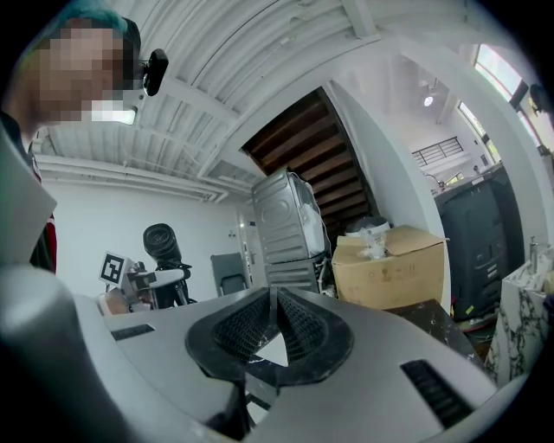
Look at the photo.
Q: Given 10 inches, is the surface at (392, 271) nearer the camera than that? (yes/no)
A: No.
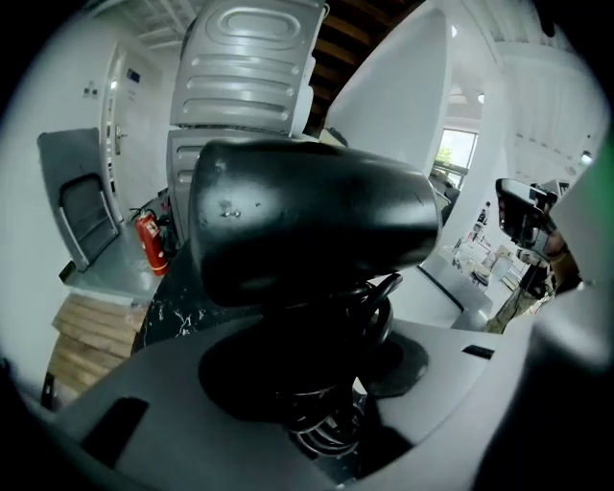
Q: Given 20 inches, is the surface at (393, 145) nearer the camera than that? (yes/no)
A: No.
